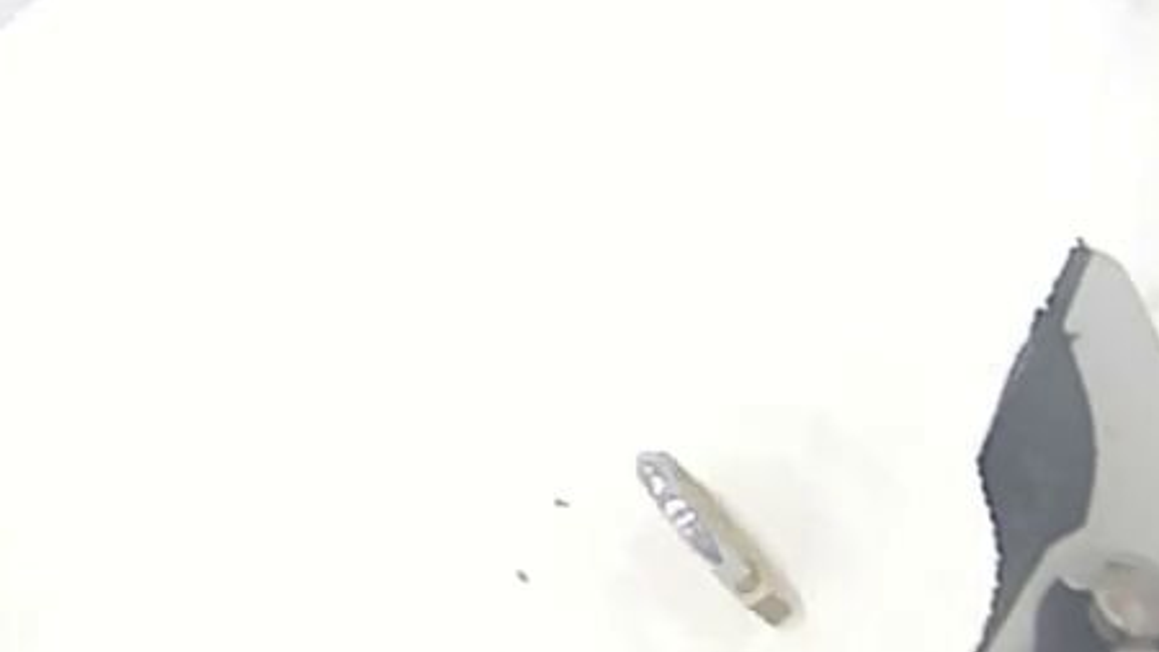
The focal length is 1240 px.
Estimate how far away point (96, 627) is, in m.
0.40
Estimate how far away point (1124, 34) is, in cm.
34.3
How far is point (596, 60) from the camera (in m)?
0.42
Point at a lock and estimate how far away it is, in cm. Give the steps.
Pixel: (712, 542)
Edges: (643, 451), (786, 620)
Apparent size = √((786 − 643)² + (620 − 451)²) = 221 px
Real size ≈ 5.6 cm
Depth = focal length × real size / apparent size = 1240 × 5.6 / 221 = 31.4 cm
